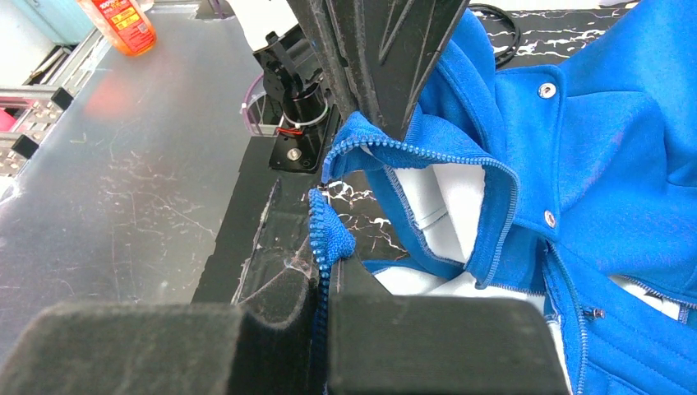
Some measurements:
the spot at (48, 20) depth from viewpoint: 181.9 cm.
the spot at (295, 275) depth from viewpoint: 9.8 cm.
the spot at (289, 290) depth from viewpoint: 8.5 cm.
